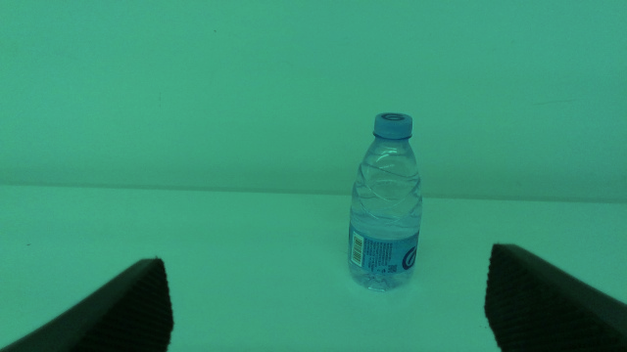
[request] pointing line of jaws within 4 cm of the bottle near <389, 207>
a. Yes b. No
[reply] b
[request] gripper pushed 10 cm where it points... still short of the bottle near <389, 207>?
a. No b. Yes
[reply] b
